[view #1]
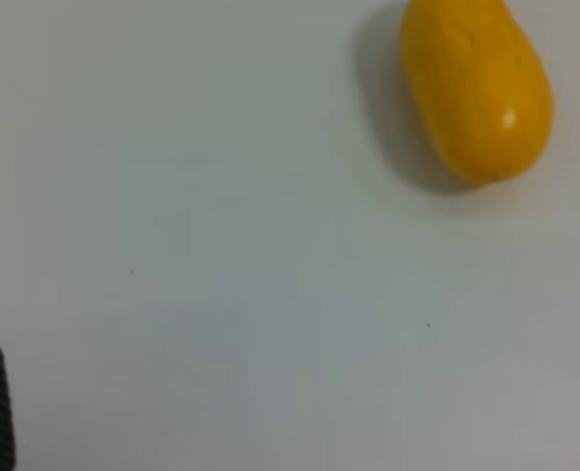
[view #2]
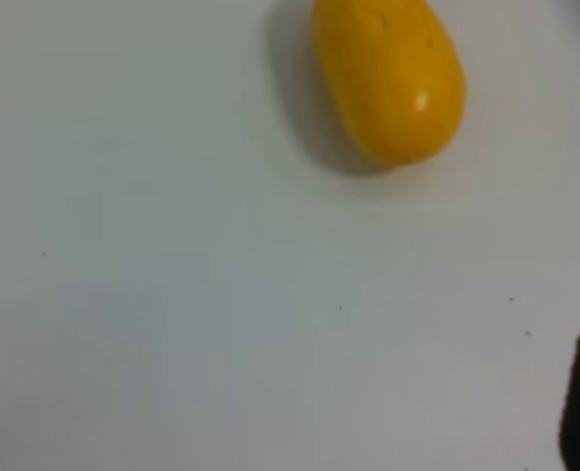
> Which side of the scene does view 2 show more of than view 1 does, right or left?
right
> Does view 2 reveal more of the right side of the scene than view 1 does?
yes
